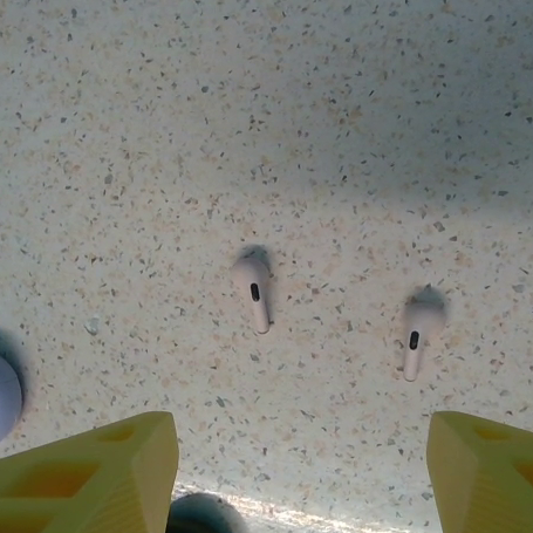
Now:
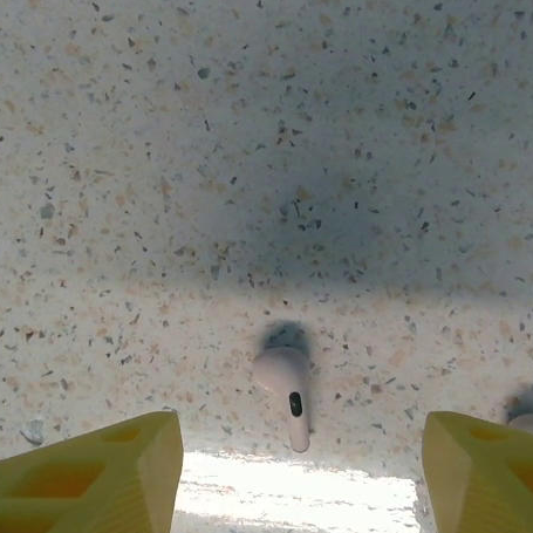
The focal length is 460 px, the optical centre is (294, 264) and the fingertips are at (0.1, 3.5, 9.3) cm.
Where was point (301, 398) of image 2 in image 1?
[259, 289]
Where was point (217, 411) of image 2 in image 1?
[210, 309]
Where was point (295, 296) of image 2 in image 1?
[261, 228]
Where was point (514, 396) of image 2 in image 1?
[412, 296]
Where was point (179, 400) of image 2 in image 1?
[185, 301]
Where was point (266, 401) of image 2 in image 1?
[242, 301]
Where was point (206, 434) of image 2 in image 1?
[202, 325]
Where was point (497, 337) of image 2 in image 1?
[397, 253]
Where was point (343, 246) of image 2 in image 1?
[291, 193]
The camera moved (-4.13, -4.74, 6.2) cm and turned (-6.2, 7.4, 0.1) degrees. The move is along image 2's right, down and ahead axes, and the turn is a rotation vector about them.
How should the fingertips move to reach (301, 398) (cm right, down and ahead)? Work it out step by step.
Same point in image 1: (259, 289)
Lens distortion: small
With the camera's turn undone = (259, 289) rotated by (6.2, -7.4, -0.1) degrees = (198, 239)
Parallax in y = 239 - 398 = -159 px
Pixels from centre = 239 - 264 = -25 px
Depth = (focal length · move down - pixels from centre · move ahead) / parallax = (460 · (-4.74) - (-25) · 6.2) / (-159) = (-2180.4 - (-155)) / (-159) = -2025.4 / (-159) = 12.7 cm
Right of the camera = (x - centre x) · depth / focal length = (301 - 294) · 12.7 / 460 = 0.2 cm
Down from the camera = (y - centre y) · depth / focal length = (398 - 264) · 12.7 / 460 = 3.7 cm
From the fingertips = (right, down, depth) - fingertips = (0.2, 3.7, 12.7) - (0.1, 3.5, 9.3) = (0.1, 0.2, 3.4) cm
If I closed now, would that point be between the fingertips? no
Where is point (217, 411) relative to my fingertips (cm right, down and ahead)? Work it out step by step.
Same point in image 1: (210, 309)
Lens distortion: small
With the camera's turn undone = (210, 309) rotated by (6.2, -7.4, -0.1) degrees = (147, 260)
Parallax in y = 260 - 411 = -151 px
Pixels from centre = 260 - 264 = -4 px
Depth = (focal length · move down - pixels from centre · move ahead) / parallax = (460 · (-4.74) - (-4) · 6.2) / (-151) = (-2180.4 - (-24.8)) / (-151) = -2155.6 / (-151) = 14.3 cm
Right of the camera = (x - centre x) · depth / focal length = (217 - 294) · 14.3 / 460 = -2.4 cm
Down from the camera = (y - centre y) · depth / focal length = (411 - 264) · 14.3 / 460 = 4.6 cm
From the fingertips = (right, down, depth) - fingertips = (-2.4, 4.6, 14.3) - (0.1, 3.5, 9.3) = (-2.5, 1.1, 5.0) cm
If I closed now, would that point be between the fingertips? no
